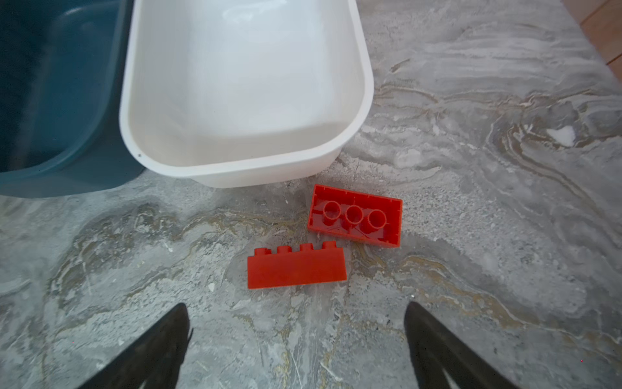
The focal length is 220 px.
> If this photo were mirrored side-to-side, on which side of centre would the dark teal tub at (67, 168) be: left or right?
right
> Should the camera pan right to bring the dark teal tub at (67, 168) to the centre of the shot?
no
